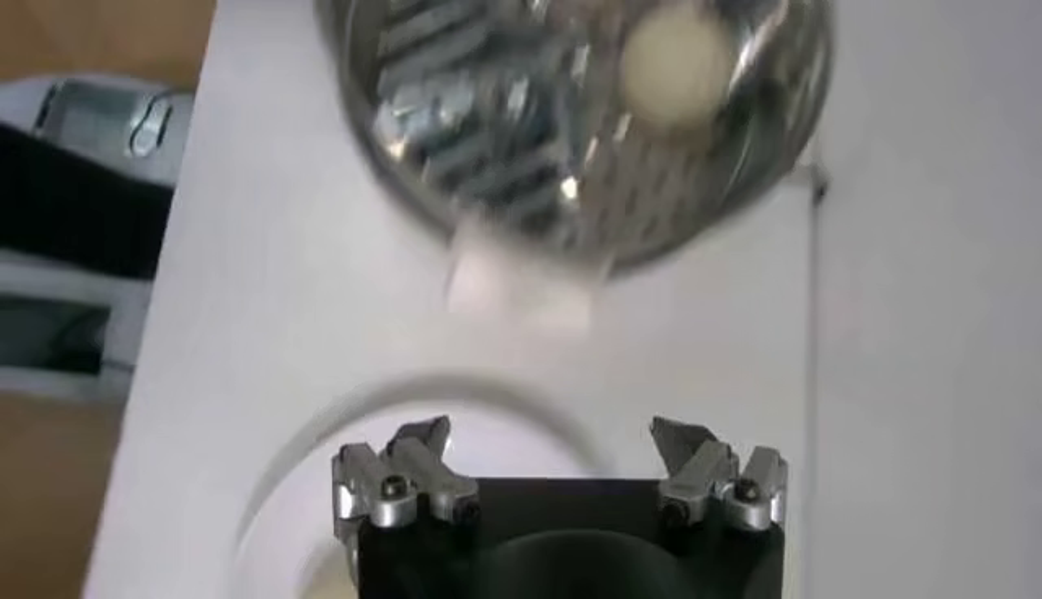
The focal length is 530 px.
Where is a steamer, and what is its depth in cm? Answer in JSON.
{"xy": [490, 148], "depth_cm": 34.6}
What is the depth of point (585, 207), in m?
0.350
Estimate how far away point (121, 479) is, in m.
0.413
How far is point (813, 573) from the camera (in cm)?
49.0
